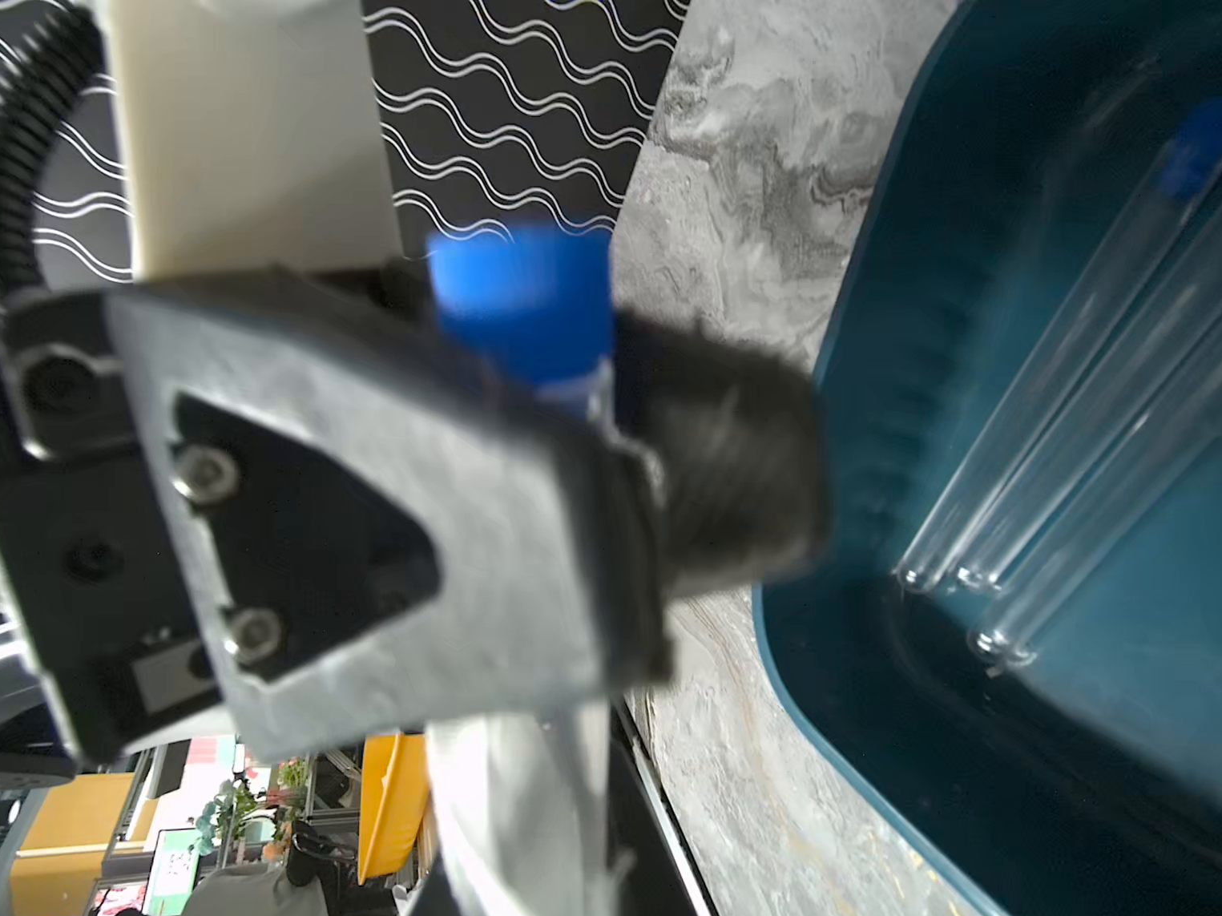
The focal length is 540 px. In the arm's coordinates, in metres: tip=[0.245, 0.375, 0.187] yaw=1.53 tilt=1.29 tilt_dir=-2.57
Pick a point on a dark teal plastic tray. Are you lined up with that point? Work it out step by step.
Dark teal plastic tray: pixel (1189, 791)
Spot straight below the gripper: (1072, 769)
Gap right in the image ≈ 0.024 m
Gap up in the image ≈ -0.004 m
Image right, in the arm's axes = (cos(yaw), sin(yaw)) = (cos(1.53), sin(1.53)) = (0.041, 0.999)
Image up, in the arm's axes = (-sin(yaw), cos(yaw)) = (-0.999, 0.041)
Move = gap right × image right + gap up × image up = 0.024 × (0.041, 0.999) + (-0.004) × (-0.999, 0.041) = (0.005, 0.024) m
Target = tip + move = (0.245, 0.375) + (0.005, 0.024) = (0.250, 0.399) m
Length of the move = √(0.005² + 0.024²) = 0.025 m
Lined up (within 0.02 m)? 0.025 ≥ 0.02, so no
